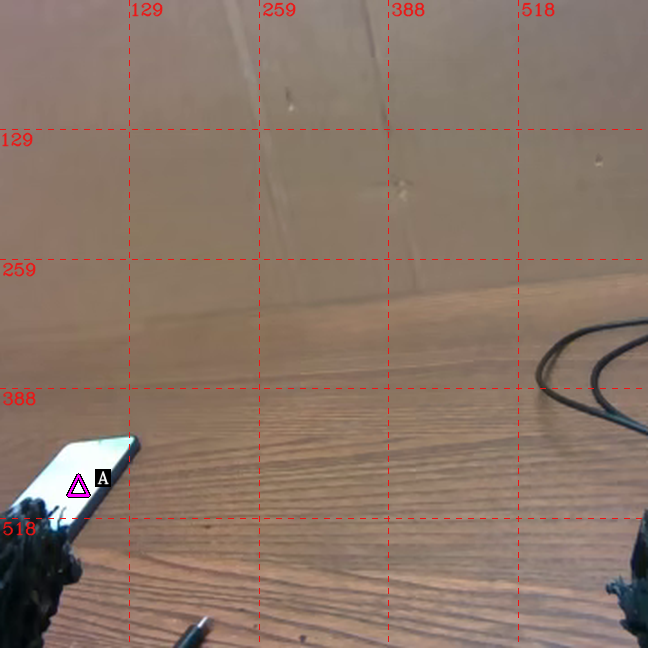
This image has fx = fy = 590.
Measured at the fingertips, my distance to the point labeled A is 0.430 m.
